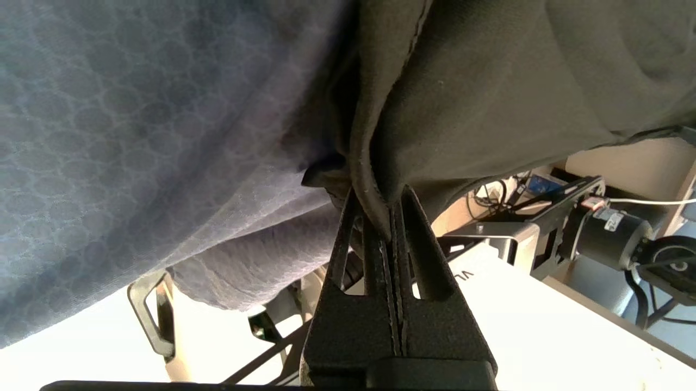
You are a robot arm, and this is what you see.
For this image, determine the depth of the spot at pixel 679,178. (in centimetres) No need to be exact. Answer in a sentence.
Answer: The distance from the camera to the spot at pixel 679,178 is 101 centimetres.
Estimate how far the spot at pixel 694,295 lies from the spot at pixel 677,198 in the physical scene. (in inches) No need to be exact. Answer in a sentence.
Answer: Measured point to point, the spot at pixel 677,198 and the spot at pixel 694,295 are 33 inches apart.
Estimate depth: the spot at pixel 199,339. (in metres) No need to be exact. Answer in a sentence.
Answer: The z-distance from the camera to the spot at pixel 199,339 is 0.53 metres.
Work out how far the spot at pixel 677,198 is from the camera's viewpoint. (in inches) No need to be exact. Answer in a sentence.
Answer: The camera sees the spot at pixel 677,198 at a depth of 40 inches.
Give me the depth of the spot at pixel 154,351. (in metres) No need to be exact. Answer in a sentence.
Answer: Measured from the camera, the spot at pixel 154,351 is 0.52 metres away.
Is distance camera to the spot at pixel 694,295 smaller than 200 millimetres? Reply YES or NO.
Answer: NO
